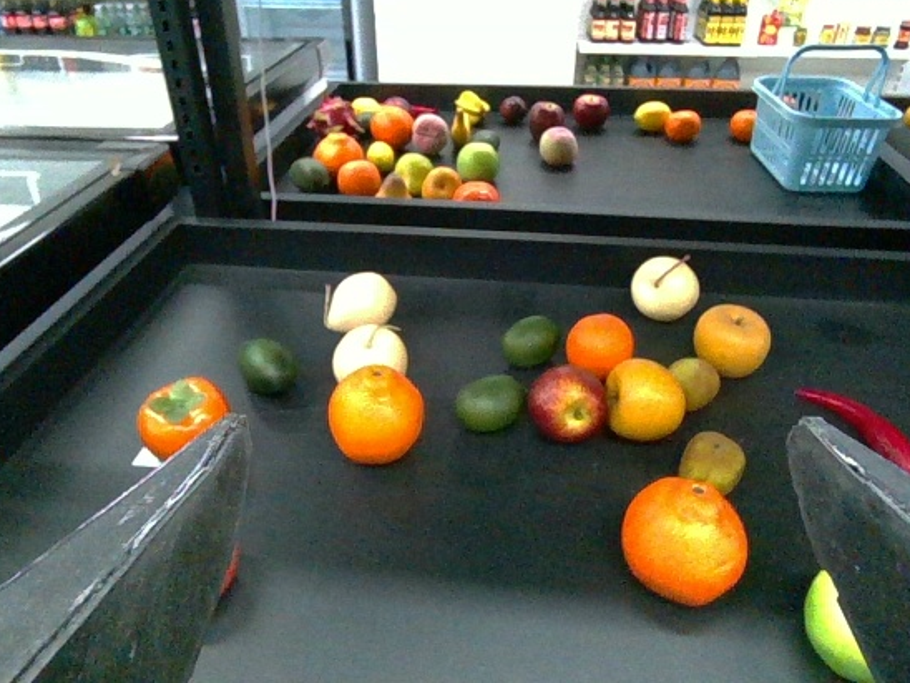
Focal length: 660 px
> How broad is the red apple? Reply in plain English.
7.6 cm
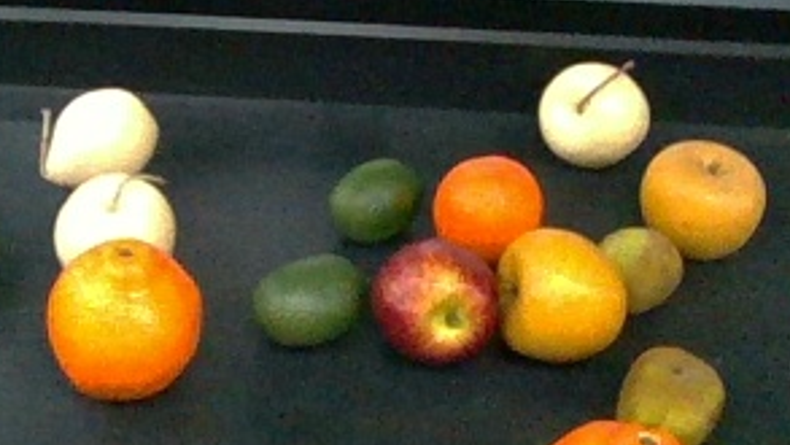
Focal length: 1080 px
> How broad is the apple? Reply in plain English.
7.6 cm
